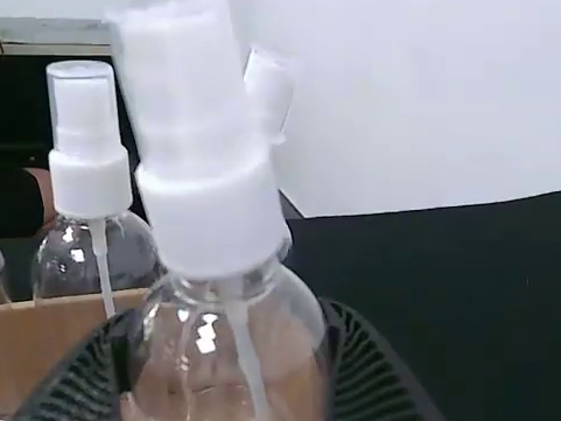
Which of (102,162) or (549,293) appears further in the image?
(549,293)

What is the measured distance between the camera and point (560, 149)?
54.7cm

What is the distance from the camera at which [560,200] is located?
433 mm

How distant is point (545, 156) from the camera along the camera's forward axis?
0.57m

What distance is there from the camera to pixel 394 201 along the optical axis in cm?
85.9

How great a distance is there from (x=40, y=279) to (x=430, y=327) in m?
0.20

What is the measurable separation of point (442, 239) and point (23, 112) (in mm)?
1399

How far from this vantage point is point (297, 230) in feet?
1.23

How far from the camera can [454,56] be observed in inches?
26.77

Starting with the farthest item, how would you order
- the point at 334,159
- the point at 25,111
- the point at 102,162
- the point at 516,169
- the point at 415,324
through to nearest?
the point at 25,111, the point at 334,159, the point at 516,169, the point at 415,324, the point at 102,162

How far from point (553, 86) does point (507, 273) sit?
0.951ft

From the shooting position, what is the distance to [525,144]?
59.1cm

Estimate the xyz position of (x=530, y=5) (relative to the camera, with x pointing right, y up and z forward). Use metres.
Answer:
(0.252, 0.207, 0.556)

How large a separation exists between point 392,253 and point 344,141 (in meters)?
0.67

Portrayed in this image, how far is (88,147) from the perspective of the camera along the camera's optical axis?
0.14m

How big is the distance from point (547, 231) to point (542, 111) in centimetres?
22.1

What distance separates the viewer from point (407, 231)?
0.38 metres

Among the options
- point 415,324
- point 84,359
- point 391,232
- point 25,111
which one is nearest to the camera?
point 84,359

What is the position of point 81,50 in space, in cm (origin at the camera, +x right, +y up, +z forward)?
(-54.9, 44.0, 144.7)

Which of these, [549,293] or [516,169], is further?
[516,169]

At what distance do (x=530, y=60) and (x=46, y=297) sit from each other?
1.823 feet

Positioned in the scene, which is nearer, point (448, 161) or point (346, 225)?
point (346, 225)

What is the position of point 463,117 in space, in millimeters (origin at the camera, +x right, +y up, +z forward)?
(228, 116, 680)
